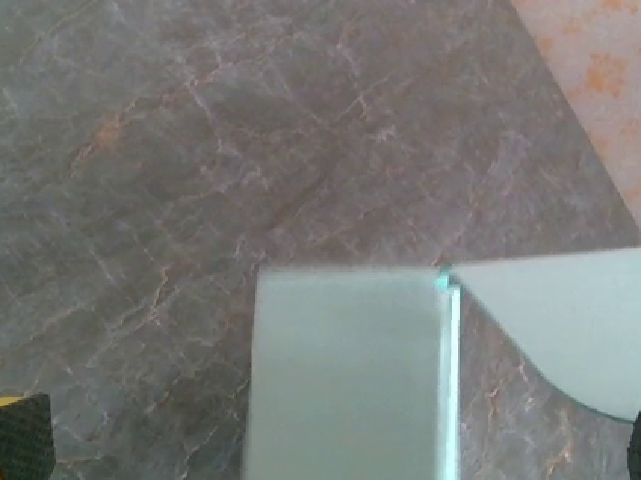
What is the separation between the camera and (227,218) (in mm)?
311

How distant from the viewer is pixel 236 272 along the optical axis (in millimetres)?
302

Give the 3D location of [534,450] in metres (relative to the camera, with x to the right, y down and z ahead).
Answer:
(0.140, 0.137, 0.390)

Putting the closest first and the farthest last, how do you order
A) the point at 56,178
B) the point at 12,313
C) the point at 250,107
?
the point at 12,313 < the point at 56,178 < the point at 250,107

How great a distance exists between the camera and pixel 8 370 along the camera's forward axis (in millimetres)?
224

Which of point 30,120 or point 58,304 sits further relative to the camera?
point 30,120

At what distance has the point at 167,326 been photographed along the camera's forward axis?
0.881ft

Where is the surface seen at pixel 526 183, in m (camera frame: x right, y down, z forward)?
(0.187, -0.051, 0.531)

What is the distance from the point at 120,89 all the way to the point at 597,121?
58.8cm

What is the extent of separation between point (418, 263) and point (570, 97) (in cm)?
44.1

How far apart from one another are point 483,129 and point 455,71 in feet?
0.20

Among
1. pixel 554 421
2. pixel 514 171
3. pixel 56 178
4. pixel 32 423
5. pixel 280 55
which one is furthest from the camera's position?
pixel 514 171

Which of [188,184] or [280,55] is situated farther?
[280,55]

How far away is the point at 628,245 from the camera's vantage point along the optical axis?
2.031ft

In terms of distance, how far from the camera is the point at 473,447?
0.36 m

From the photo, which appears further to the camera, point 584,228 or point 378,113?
point 584,228

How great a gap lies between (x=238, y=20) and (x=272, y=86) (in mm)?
50

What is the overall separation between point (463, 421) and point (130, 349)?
0.675ft

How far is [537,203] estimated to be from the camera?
529 mm

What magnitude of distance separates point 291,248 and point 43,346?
13.7 centimetres

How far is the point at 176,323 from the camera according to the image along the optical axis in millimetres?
272

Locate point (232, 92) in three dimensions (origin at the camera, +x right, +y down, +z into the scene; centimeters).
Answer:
(-5.2, -8.7, 34.8)

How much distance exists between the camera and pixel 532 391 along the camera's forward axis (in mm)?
413
